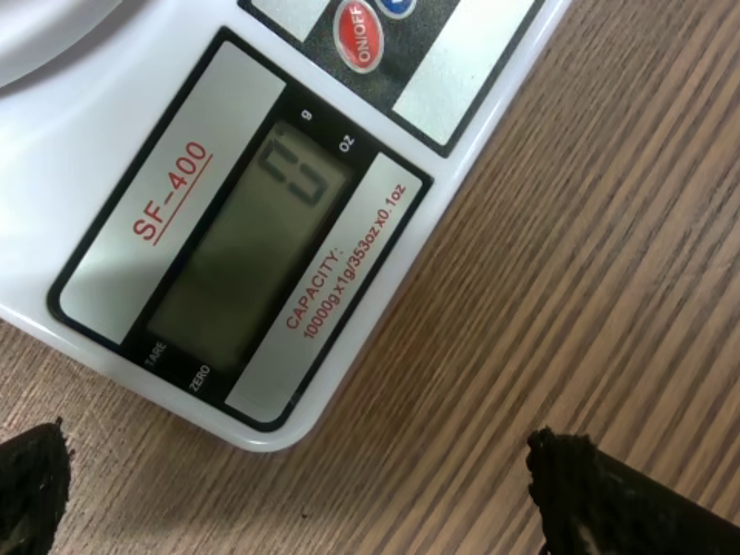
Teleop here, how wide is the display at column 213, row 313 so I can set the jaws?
2.1 centimetres

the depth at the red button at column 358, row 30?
10.7 centimetres

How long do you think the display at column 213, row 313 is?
5.2 centimetres

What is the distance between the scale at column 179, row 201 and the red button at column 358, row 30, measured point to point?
5.3 centimetres

